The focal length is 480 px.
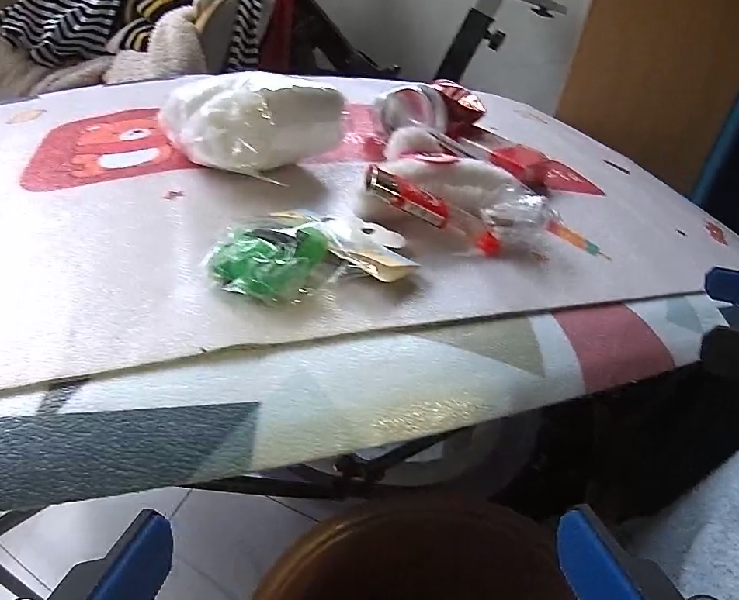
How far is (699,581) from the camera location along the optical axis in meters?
0.23

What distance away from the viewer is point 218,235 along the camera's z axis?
239 millimetres

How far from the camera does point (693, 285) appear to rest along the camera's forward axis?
31.0 cm

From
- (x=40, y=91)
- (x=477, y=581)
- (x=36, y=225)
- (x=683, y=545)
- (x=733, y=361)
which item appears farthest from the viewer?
(x=40, y=91)

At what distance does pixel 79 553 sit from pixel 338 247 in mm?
607

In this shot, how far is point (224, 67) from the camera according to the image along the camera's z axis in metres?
0.73

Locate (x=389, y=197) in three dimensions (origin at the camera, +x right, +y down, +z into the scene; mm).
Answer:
(10, -53, 242)

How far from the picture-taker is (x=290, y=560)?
0.26 metres

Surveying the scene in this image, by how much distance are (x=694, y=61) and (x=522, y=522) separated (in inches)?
31.00

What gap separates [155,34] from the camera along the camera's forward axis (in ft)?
2.09

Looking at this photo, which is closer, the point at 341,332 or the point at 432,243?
the point at 341,332

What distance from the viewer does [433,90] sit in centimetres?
35.5

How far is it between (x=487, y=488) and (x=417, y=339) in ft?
1.17

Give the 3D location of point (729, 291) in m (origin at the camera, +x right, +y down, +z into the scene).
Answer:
(0.201, -0.014, 0.213)

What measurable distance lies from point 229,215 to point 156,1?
0.71m

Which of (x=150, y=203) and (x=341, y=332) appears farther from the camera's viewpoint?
(x=150, y=203)

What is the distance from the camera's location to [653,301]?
0.28 metres

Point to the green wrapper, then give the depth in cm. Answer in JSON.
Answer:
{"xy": [260, 261], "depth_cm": 19.3}
